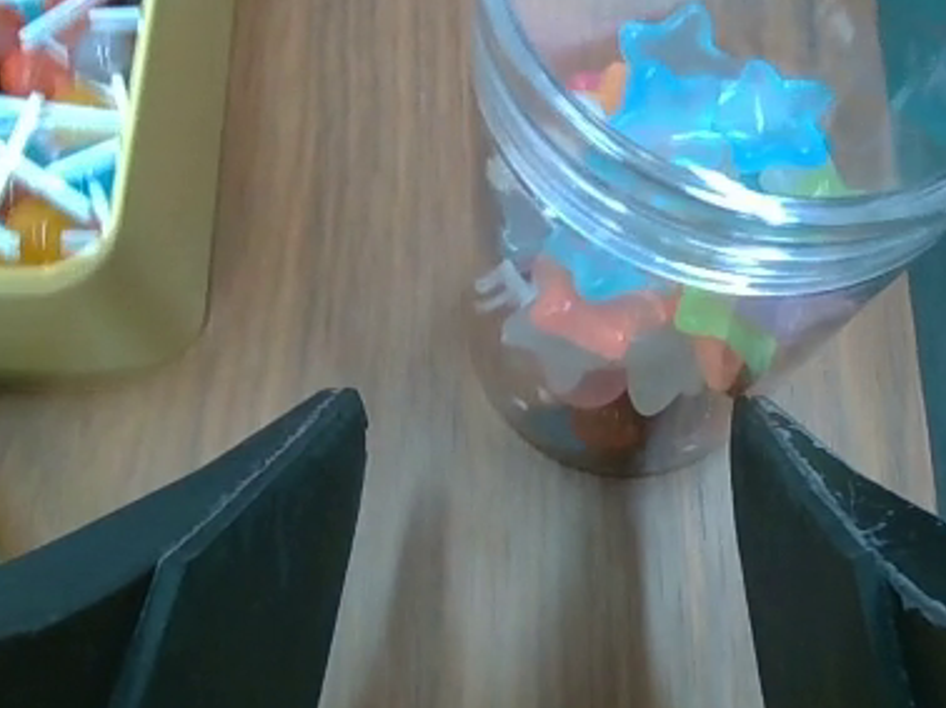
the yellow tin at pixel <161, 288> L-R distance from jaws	72 mm left.
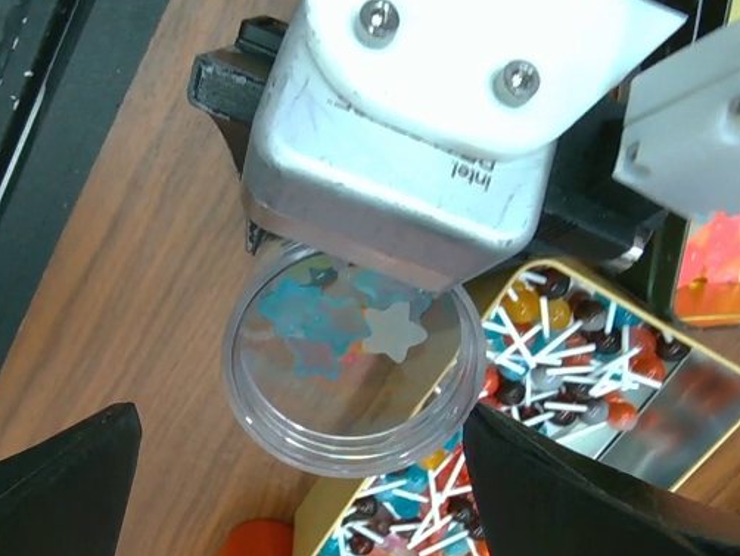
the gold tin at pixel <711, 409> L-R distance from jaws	177 mm right.
